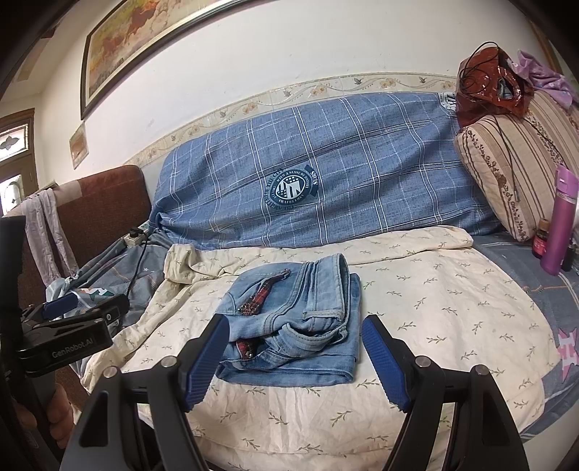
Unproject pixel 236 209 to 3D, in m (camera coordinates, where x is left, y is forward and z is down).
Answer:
(0.165, 0.615, -0.131)

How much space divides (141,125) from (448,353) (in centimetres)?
149.1

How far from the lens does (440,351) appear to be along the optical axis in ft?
0.707

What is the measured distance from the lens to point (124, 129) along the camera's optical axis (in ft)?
2.877

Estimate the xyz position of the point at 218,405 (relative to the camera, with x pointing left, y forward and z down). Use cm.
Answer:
(10.0, 23.2, 19.9)

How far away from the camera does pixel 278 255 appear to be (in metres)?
0.586

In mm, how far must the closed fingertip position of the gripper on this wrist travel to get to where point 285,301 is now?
200

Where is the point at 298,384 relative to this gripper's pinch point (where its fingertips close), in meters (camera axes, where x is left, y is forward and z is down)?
(-0.005, 0.111, 0.122)

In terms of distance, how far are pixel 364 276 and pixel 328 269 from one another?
0.100m

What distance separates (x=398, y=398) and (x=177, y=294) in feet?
1.944

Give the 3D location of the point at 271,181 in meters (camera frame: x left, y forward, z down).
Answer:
(0.063, 0.620, -0.213)

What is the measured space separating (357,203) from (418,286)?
29.5 cm

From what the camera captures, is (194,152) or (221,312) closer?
(221,312)

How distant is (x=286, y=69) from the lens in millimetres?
700

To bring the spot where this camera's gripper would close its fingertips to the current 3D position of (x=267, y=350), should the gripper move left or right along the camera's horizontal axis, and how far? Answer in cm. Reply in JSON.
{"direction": "left", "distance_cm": 3.5}

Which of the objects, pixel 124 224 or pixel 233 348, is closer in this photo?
pixel 233 348

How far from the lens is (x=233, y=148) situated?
0.630 metres

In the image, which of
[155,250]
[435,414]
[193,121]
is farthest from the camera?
[193,121]

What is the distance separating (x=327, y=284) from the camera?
1.081 feet

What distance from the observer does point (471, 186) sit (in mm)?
457

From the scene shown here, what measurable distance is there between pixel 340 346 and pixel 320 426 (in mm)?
102

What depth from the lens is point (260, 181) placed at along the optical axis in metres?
0.630

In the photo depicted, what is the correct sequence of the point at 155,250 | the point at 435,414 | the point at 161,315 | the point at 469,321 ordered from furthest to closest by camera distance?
the point at 155,250 → the point at 161,315 → the point at 469,321 → the point at 435,414

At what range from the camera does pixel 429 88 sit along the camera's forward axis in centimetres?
61.5

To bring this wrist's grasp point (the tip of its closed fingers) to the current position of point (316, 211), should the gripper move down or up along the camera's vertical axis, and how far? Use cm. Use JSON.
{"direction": "up", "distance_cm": 15.1}

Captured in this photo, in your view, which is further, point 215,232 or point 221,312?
point 215,232

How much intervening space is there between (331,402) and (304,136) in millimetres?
631
